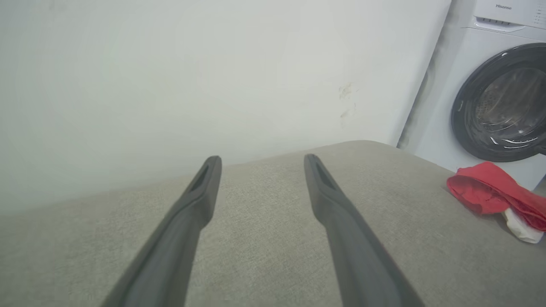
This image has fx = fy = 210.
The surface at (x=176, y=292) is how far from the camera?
5.9 cm
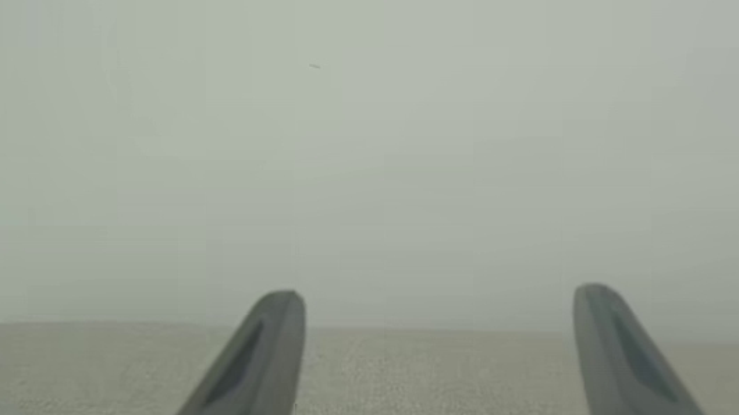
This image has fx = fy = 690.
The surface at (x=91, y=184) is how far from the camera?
68.0 cm
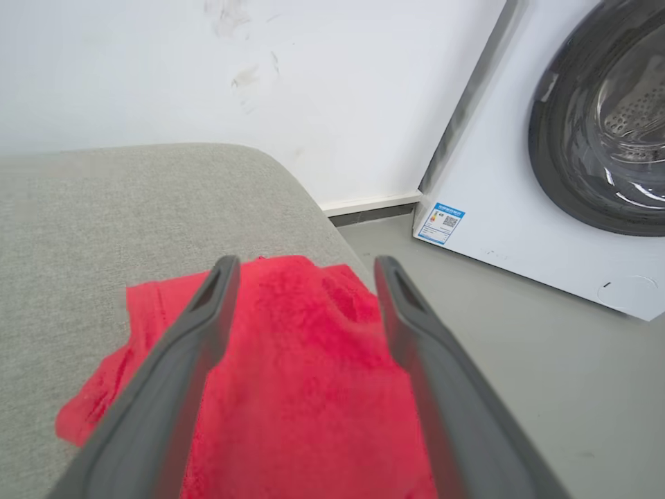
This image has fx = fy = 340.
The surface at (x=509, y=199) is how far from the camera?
76.1 cm
